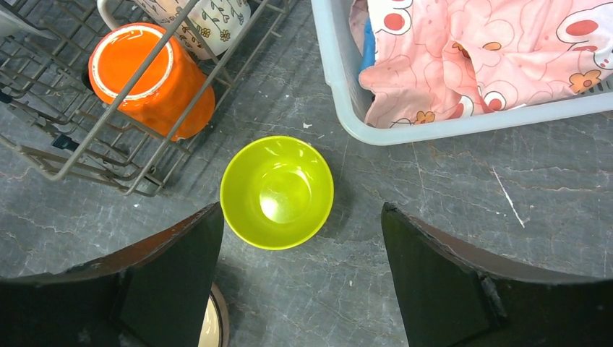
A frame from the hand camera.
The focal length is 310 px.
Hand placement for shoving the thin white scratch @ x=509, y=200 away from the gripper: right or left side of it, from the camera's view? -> left
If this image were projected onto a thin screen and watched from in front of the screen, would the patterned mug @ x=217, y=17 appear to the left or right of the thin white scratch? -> left
